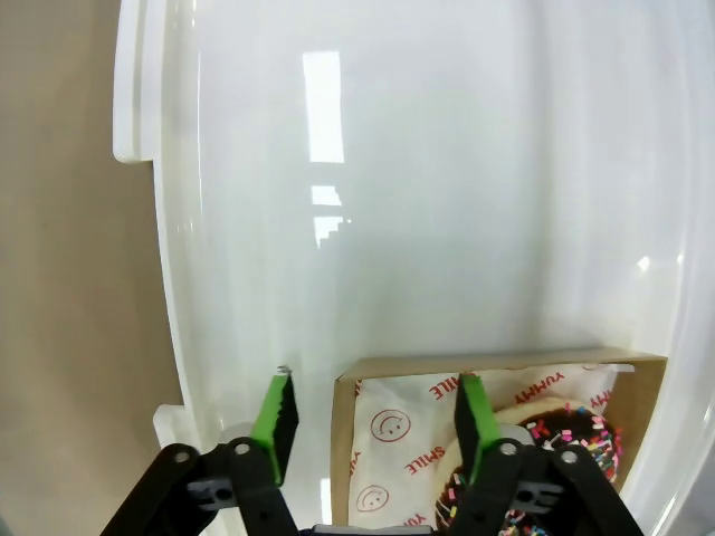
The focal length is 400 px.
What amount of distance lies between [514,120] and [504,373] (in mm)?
106

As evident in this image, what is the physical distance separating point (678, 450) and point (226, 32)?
1.127 ft

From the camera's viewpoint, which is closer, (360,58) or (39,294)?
(360,58)

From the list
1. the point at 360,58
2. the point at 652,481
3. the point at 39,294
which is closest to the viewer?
the point at 360,58

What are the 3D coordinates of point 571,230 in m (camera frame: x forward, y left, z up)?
(0.155, -0.090, 0.020)

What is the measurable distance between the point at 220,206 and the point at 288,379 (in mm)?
71

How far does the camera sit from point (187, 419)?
5.97 inches

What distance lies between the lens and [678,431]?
18.6 cm

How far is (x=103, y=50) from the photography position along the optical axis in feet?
0.444

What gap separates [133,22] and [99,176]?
7.0cm

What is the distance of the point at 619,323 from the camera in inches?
6.54

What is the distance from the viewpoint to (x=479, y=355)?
16.8cm

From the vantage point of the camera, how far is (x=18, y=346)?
169mm

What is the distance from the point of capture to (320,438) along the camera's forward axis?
175mm

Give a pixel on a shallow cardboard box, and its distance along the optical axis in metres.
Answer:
(358, 384), 0.165 metres

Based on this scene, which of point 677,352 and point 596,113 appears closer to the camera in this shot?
point 596,113

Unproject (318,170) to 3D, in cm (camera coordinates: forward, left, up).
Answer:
(14.8, 1.5, 4.0)

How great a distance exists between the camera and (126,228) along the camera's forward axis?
0.156 meters
